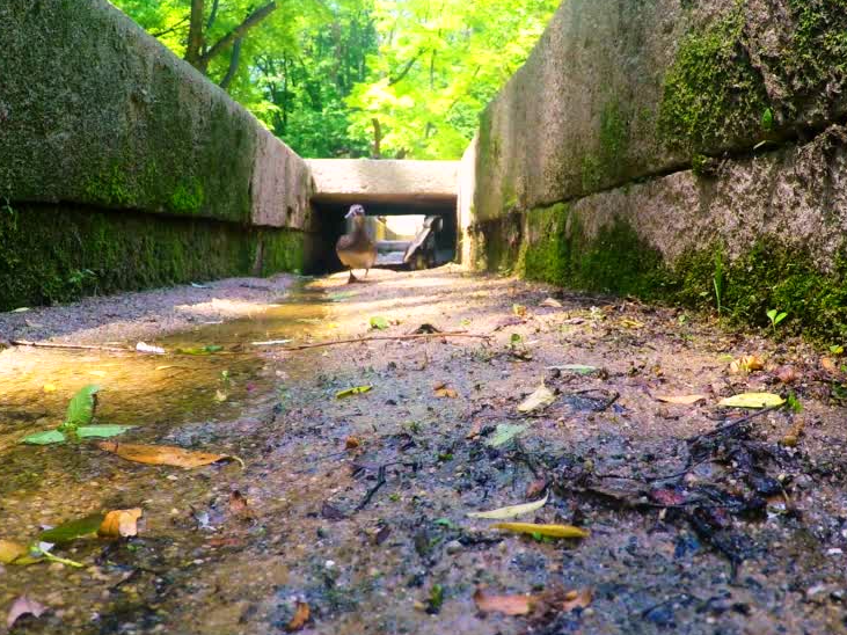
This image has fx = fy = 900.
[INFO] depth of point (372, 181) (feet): 10.6
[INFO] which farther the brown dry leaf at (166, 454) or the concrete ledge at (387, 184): concrete ledge
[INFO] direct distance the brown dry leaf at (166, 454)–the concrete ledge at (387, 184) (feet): 9.0
